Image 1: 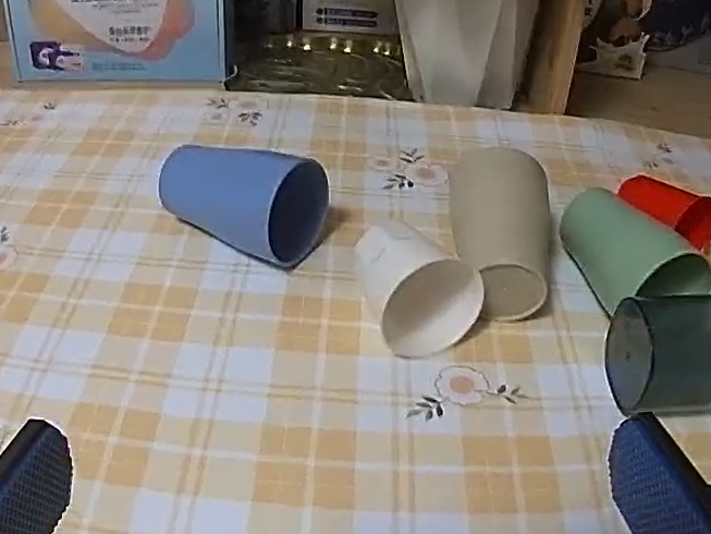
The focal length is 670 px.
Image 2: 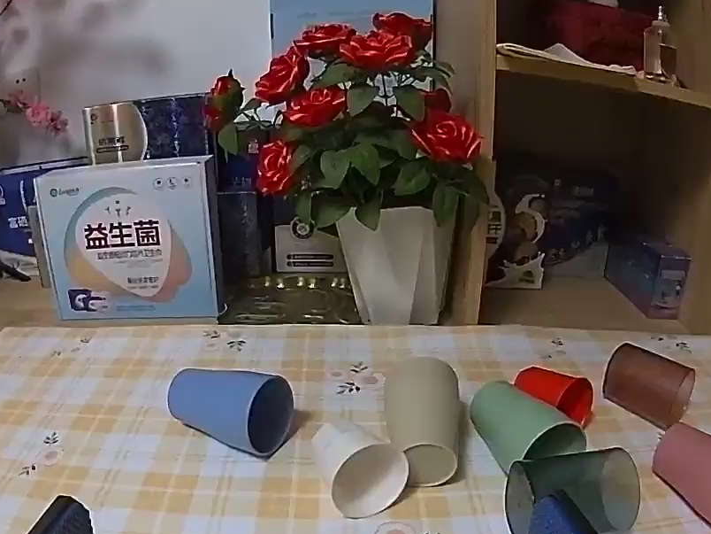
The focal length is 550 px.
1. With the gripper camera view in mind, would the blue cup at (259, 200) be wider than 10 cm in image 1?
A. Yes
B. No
B.
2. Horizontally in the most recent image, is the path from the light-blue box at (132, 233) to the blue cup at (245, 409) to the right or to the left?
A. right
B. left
A.
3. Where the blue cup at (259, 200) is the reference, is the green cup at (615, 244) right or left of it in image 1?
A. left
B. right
B.
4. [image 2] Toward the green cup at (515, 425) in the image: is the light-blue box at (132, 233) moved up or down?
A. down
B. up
A.
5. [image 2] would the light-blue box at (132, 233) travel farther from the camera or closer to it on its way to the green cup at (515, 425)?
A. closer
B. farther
A.
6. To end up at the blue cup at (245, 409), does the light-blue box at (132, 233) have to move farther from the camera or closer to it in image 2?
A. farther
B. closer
B.
